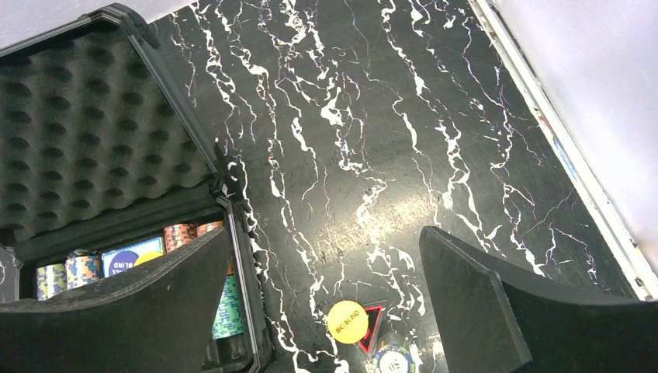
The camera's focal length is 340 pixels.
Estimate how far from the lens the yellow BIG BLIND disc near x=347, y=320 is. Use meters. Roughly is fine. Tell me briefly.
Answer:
Looks like 0.39 m.
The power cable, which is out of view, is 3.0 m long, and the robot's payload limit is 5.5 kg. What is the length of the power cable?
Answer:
The power cable is 3.0 m long.
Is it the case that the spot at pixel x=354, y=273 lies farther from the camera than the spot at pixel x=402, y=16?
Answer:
No
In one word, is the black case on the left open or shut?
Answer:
Open
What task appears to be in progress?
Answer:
Packing or unpacking a poker set
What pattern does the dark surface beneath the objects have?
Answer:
The dark surface has a marble-like pattern of irregular white veins.
